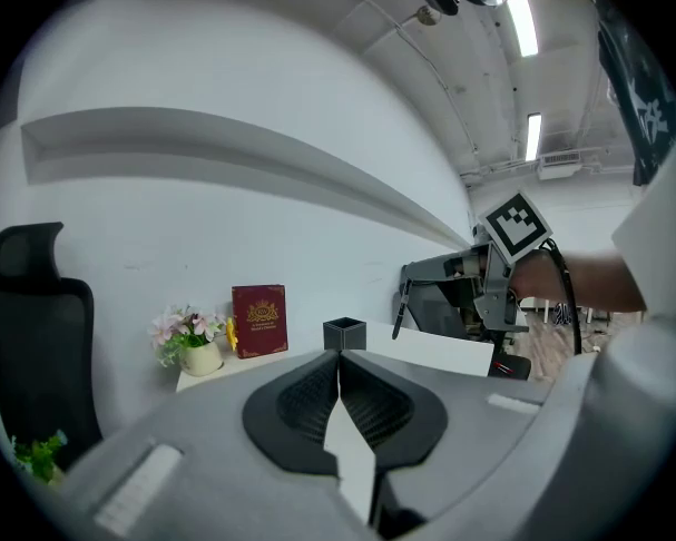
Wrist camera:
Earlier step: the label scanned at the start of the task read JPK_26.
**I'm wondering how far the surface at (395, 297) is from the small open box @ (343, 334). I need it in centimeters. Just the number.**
86.1

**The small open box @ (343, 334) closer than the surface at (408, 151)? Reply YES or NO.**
YES.

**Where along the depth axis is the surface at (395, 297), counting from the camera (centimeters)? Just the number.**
115.5

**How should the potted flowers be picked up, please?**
Gently, by the pot.

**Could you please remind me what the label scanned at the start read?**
JPK_26

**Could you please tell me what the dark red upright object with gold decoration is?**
It looks like a book.

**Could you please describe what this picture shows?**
A wrist or hand-held gripper camera looks across a white-walled room at a white surface with a potted plant, a dark red book and a small open black box, with another gripper device at the right.

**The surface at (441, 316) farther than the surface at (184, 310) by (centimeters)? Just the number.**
67.3

